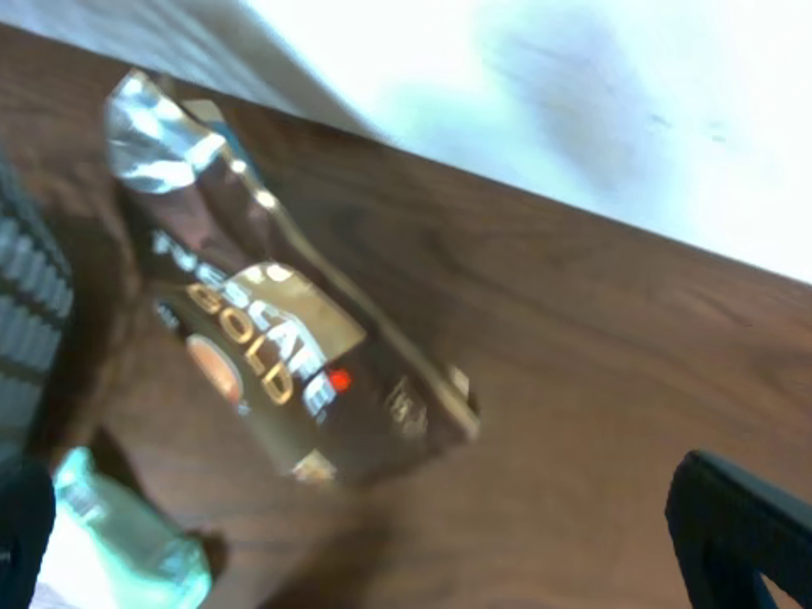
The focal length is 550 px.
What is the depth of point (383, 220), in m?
0.464
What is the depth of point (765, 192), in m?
0.413
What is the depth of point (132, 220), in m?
0.279
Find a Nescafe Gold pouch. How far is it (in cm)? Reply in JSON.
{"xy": [352, 406], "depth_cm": 25.7}
